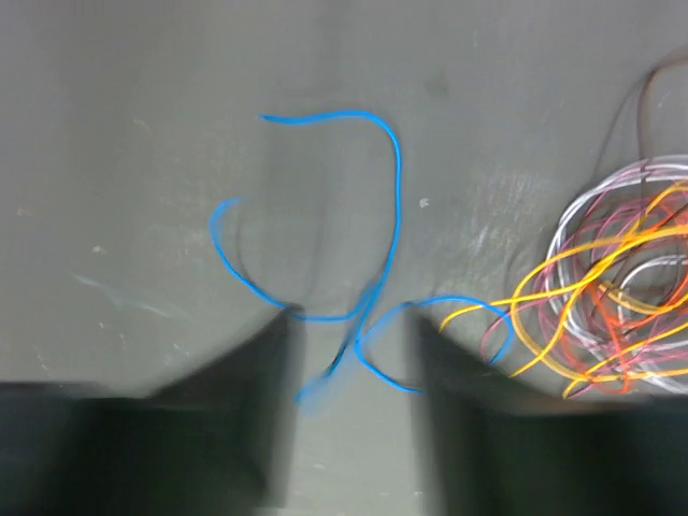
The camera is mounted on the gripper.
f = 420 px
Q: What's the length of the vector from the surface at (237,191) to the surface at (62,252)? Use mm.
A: Close to 100 mm.
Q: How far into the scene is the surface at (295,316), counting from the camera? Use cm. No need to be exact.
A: I'd estimate 13 cm.
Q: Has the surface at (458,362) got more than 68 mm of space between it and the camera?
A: yep
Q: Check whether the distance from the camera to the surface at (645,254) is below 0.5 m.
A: yep
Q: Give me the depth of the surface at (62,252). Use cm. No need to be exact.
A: About 22 cm.
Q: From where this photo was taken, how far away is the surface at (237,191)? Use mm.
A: The camera is 211 mm from the surface at (237,191).
